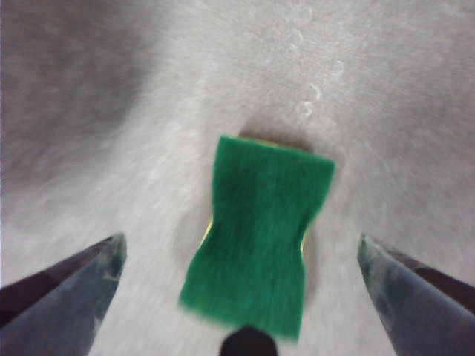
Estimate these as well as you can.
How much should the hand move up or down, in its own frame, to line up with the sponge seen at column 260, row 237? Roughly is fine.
You'd move 1 inch down.
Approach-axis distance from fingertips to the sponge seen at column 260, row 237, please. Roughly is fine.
Estimated 2 inches.
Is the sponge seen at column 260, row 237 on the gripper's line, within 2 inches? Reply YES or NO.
YES
